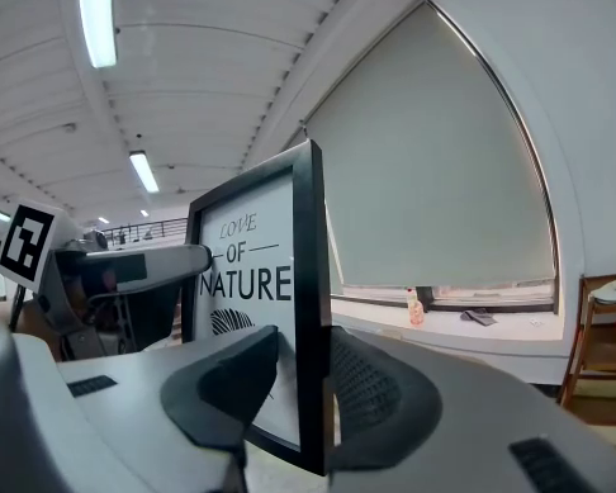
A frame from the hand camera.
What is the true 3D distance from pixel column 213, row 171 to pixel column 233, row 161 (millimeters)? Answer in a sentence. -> The real-world distance between pixel column 213, row 171 and pixel column 233, row 161 is approximately 581 mm.
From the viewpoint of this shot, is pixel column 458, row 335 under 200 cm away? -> yes
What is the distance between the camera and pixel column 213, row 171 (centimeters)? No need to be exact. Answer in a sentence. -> Pixel column 213, row 171 lies at roughly 386 cm from the camera.
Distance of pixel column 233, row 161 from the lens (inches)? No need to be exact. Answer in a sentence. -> The range from the camera to pixel column 233, row 161 is 146 in.
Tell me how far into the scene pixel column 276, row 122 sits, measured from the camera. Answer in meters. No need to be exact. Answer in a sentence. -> The camera is separated from pixel column 276, row 122 by 2.49 m.
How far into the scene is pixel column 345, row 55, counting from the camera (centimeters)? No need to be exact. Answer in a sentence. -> In this image, the depth of pixel column 345, row 55 is roughly 144 cm.
